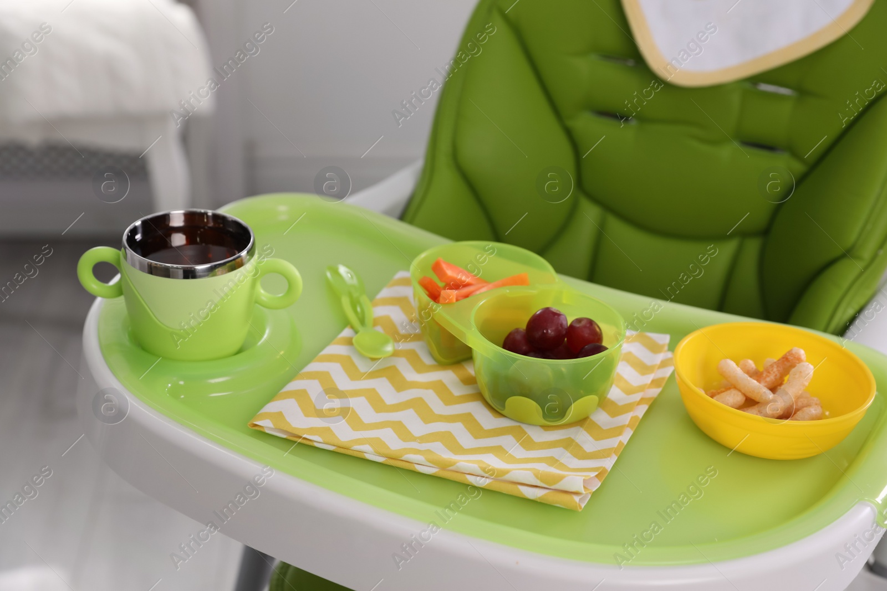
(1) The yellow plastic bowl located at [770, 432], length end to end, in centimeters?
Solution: Roughly 11.9 cm.
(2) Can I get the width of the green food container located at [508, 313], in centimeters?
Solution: 8.0 cm wide.
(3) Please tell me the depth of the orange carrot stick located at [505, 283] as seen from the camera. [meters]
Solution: Approximately 0.776 m.
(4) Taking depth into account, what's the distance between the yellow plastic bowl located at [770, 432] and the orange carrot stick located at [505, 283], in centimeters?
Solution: Best guess: 19.5 cm.
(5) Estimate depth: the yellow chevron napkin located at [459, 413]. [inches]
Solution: Somewhere near 27.9 in.
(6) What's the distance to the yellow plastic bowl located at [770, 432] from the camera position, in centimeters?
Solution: That's 68.1 cm.
